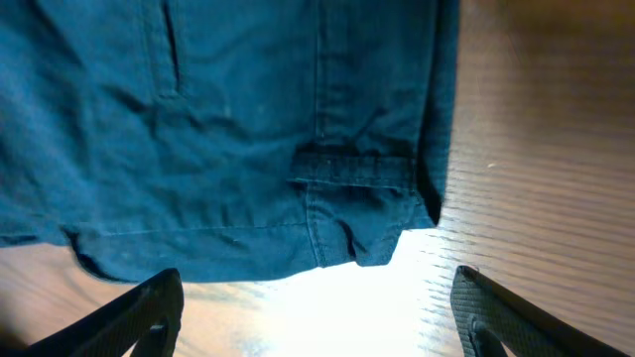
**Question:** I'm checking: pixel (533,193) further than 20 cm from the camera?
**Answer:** Nope.

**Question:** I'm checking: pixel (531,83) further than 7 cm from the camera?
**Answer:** Yep.

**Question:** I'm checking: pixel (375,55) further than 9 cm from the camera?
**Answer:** Yep.

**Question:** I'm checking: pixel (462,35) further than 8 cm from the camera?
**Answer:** Yep.

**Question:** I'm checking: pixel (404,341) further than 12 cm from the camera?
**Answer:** Yep.

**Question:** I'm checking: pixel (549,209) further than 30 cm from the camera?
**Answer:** Nope.

